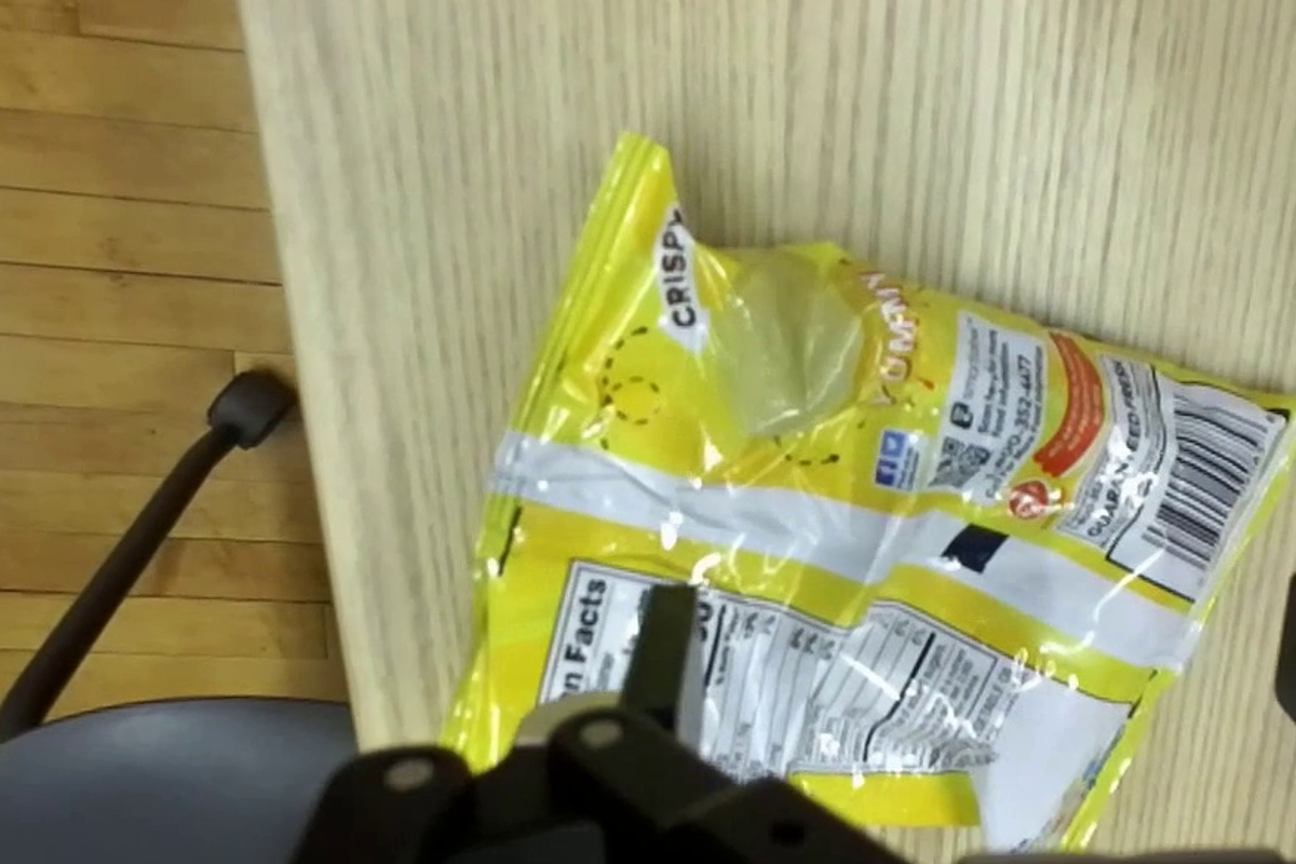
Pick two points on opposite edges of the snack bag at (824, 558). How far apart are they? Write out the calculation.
Physical size: about 13.9 cm
Endpoints: (507, 432), (1160, 692)
Apparent size = sqrt((1160 - 507)^2 + (692 - 432)^2) = 703 px
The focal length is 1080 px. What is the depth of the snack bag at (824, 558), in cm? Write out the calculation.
Distance = focal length * physical size / apparent size = 1080 * 13.9 / 703 = 21.4 cm
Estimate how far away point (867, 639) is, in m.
0.203
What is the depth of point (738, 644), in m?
0.200
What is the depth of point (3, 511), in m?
0.928
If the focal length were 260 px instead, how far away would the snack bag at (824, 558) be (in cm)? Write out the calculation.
Distance = focal length * physical size / apparent size = 260 * 13.9 / 703 = 5.1 cm
